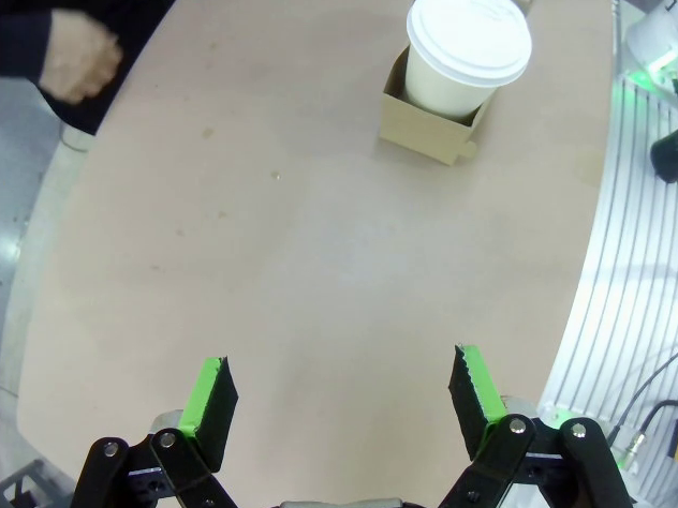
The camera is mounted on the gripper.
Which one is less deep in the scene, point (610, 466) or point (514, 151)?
point (610, 466)
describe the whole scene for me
A black gripper with green-lined jaws is open over a mostly bare, light tan tabletop. A white-lidded cup sits in a small cardboard holder toward the far side, and a person's hand and dark clothing show at the upper left. On the right there's a ridged metal surface with cables and some green light.
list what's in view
lidded paper cup, cardboard holder, table, gripper jaws, person's hand, ridged metal surface, cables
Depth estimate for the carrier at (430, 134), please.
33.9 cm
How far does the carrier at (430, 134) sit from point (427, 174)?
5.9 cm
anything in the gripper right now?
No, the jaws are open and empty.
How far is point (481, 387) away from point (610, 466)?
4.8 cm
